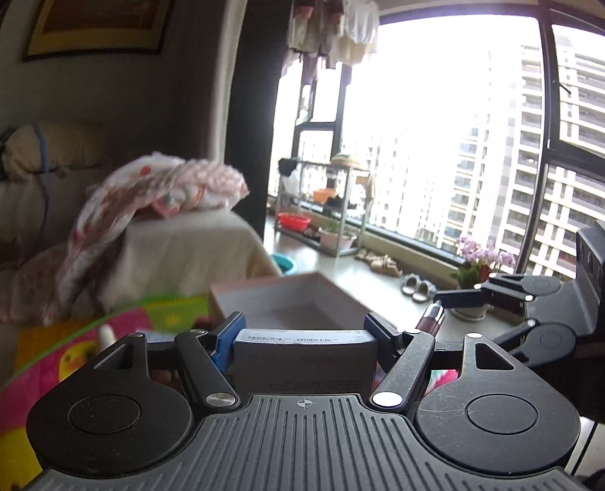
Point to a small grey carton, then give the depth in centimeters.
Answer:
(305, 359), 10.9 centimeters

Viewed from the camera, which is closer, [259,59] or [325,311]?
[325,311]

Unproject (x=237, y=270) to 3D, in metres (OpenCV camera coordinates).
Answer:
(-0.131, 0.042, 0.555)

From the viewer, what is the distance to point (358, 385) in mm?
112

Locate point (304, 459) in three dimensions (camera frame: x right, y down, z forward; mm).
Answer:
(0, 40, 43)

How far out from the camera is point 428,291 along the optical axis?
5.865 ft

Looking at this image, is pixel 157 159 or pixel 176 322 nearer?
pixel 176 322

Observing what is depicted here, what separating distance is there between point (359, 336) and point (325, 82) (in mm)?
3073

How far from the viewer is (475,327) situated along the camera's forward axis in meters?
1.459

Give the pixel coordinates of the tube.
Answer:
(429, 323)

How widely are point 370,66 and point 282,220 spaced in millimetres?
1821

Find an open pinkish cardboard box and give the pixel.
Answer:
[287,301]

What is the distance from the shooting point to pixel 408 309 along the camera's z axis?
1.675 metres

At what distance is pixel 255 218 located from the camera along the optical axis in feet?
3.890

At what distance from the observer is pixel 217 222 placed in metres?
0.524

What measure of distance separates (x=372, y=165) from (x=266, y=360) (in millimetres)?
2679

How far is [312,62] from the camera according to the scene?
1.904 metres

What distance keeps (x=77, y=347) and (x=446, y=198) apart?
7.993 feet

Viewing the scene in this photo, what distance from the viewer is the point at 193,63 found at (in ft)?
2.564

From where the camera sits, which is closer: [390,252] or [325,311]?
[325,311]
